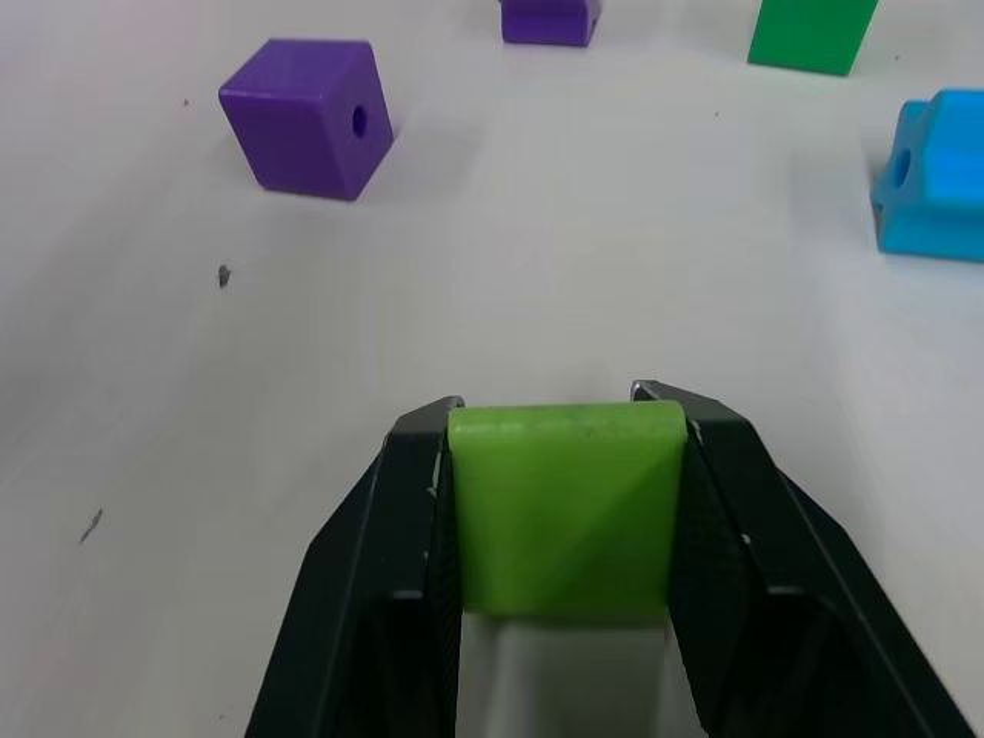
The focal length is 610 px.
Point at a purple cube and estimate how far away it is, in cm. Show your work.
Pixel: (305, 106)
Endpoints: (229, 119), (388, 119)
Apparent span = 388 - 229 = 159 px
Actual span ≈ 3.9 cm
Depth = focal length · actual span / apparent span = 610 · 3.9 / 159 = 15.0 cm
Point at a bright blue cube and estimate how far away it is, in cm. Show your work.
Pixel: (927, 192)
Endpoints: (927, 102), (927, 255)
Apparent span = 255 - 102 = 153 px
Actual span ≈ 3.0 cm
Depth = focal length · actual span / apparent span = 610 · 3.0 / 153 = 12.0 cm
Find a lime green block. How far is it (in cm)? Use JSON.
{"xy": [801, 34], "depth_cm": 16.4}
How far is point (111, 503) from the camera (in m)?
0.110
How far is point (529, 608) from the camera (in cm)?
8.3
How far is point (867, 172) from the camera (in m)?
0.142
